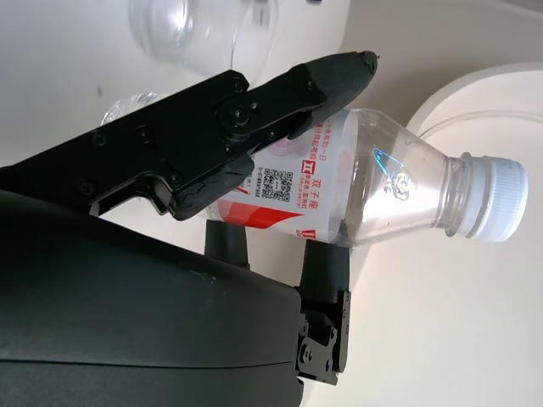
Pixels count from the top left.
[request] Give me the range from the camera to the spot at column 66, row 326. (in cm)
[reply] 5.0
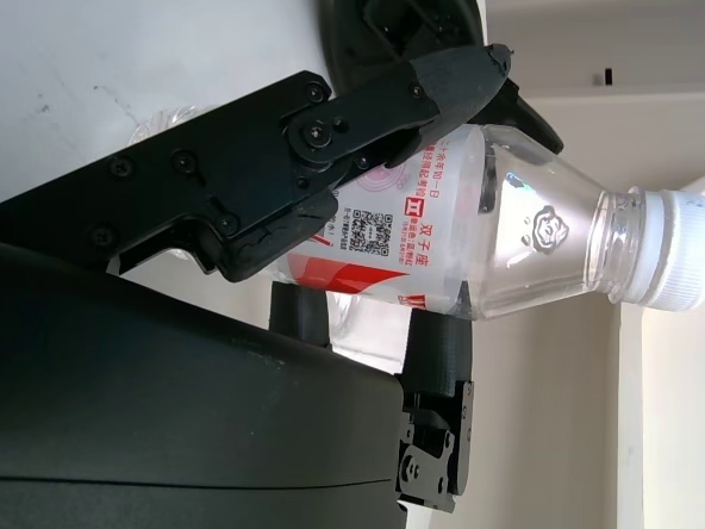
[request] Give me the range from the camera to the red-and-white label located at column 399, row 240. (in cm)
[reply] 10.7
